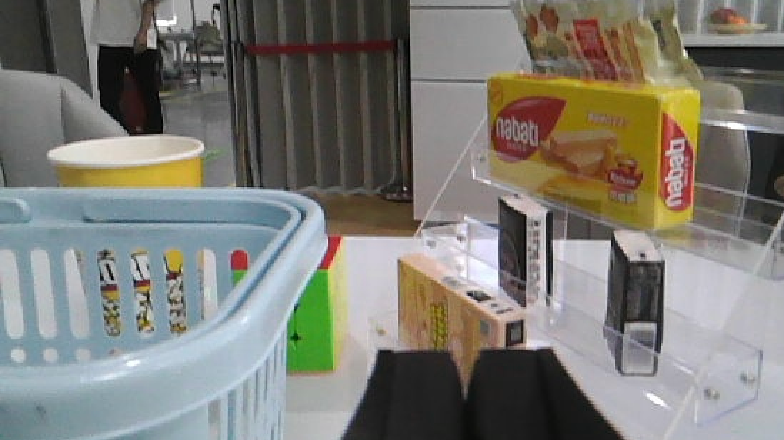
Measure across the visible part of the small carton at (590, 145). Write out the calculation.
Real span ≈ 9.4 cm
Edges: (585, 210), (595, 82)
Span in pixels = sqrt((595 - 585)^2 + (210 - 82)^2) = 128 px
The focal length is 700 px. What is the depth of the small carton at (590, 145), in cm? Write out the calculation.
Distance = focal length * real span / span in pixels = 700 * 9.4 / 128 = 51.4 cm
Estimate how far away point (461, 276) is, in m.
0.557
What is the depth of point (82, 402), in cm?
20.2
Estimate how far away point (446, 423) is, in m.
0.094
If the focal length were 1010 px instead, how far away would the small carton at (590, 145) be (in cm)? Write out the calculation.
Distance = focal length * real span / span in pixels = 1010 * 9.4 / 128 = 74.2 cm
